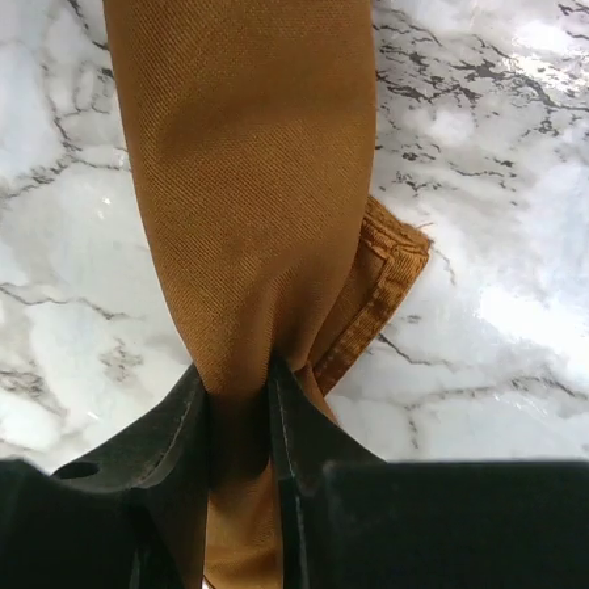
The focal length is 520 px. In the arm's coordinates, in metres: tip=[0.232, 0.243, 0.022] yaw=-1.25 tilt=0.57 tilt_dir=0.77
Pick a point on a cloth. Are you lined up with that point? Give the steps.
Cloth: pixel (247, 84)
Going straight down, the gripper lands at: (253, 355)
Error right in the image ≈ 0.008 m
Error up in the image ≈ 0.076 m
Image right, in the arm's axes = (cos(yaw), sin(yaw)) = (cos(-1.25), sin(-1.25)) = (0.315, -0.949)
Image up, in the arm's axes = (-sin(yaw), cos(yaw)) = (0.949, 0.315)
Move = error right * image right + error up * image up = 0.008 * (0.315, -0.949) + 0.076 * (0.949, 0.315) = (0.075, 0.016) m
New position = tip + move = (0.232, 0.243) + (0.075, 0.016) = (0.307, 0.259) m
Distance to move = sqrt(0.075^2 + 0.016^2) = 0.077 m
Lined up (within 0.02 m)? 0.077 >= 0.02, so no
